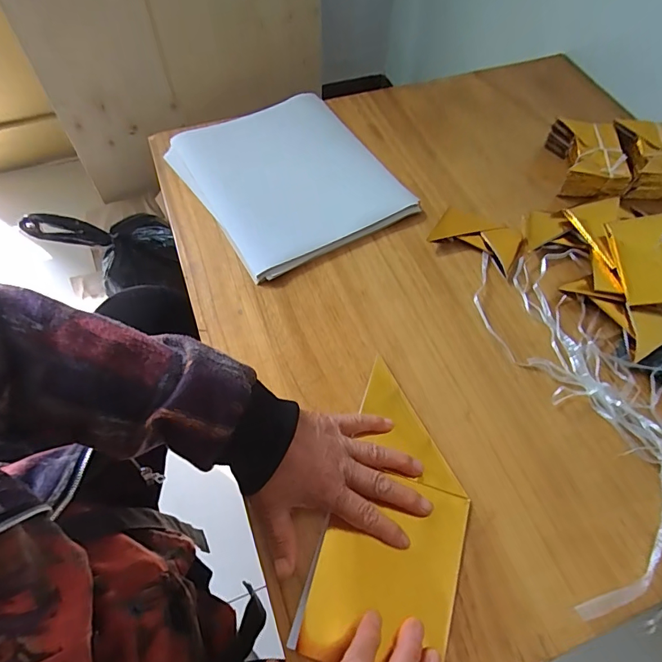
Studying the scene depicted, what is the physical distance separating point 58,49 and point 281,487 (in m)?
1.040

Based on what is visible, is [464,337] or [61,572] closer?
[61,572]

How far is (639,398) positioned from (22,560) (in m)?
0.471

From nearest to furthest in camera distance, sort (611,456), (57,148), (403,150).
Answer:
(611,456), (403,150), (57,148)

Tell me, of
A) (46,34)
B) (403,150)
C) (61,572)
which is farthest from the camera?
(46,34)

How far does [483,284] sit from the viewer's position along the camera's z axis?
0.473 metres

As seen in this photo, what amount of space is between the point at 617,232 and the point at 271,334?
1.235ft

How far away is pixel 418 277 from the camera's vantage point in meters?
0.475

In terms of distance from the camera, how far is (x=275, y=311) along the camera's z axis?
45.0cm

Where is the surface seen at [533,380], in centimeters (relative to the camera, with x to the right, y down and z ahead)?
(19.6, 4.8, 42.2)

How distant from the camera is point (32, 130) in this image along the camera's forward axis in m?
1.024

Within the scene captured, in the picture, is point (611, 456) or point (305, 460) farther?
point (611, 456)

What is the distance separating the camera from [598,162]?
532 mm

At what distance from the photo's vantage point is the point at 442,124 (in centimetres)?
60.0

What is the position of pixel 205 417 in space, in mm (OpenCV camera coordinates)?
(-84, 58, 293)

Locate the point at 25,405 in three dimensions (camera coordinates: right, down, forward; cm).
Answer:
(-18.4, 4.5, 26.3)

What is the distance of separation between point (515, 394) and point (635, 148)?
38.4cm

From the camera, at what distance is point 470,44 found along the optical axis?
3.850 feet

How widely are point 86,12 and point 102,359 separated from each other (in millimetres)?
886

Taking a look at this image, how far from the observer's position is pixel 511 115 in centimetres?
61.0

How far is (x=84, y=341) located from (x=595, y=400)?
426 millimetres

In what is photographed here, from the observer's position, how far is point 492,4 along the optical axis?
42.49 inches
